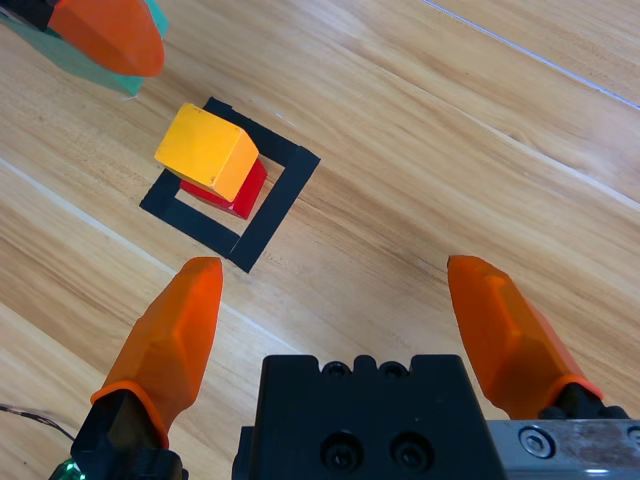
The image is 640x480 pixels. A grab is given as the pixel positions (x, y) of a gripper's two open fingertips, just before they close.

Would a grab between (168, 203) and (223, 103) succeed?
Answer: Yes

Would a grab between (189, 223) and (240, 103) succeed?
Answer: Yes

